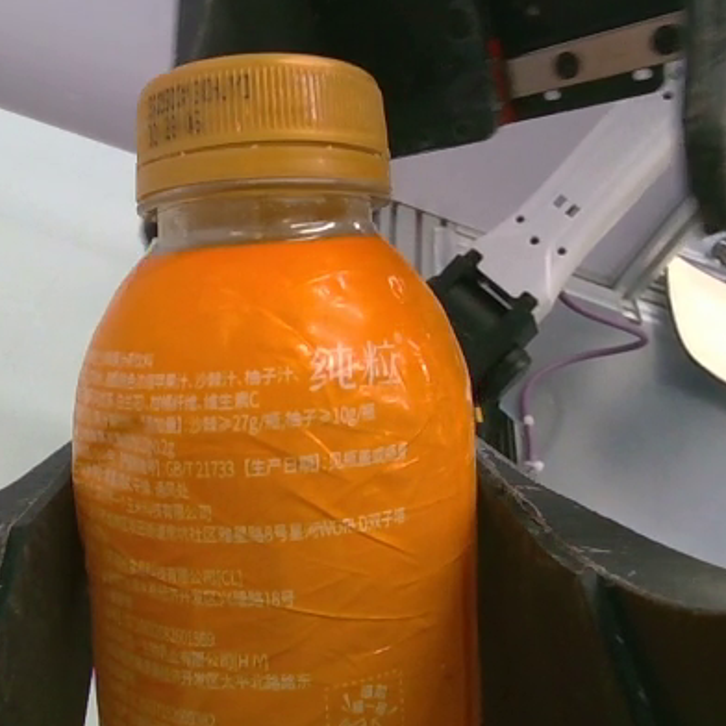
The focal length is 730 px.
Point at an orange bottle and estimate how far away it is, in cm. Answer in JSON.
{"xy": [276, 467], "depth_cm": 9.5}
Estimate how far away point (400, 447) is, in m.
0.099
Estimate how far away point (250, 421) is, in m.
0.095
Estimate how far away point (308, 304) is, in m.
0.099
